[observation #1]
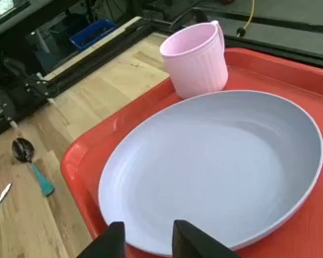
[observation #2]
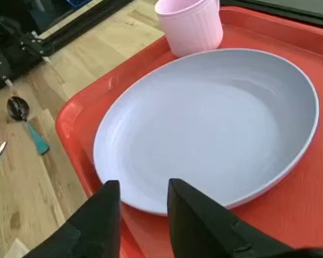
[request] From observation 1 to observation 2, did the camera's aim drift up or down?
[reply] down
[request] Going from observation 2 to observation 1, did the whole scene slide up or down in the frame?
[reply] down
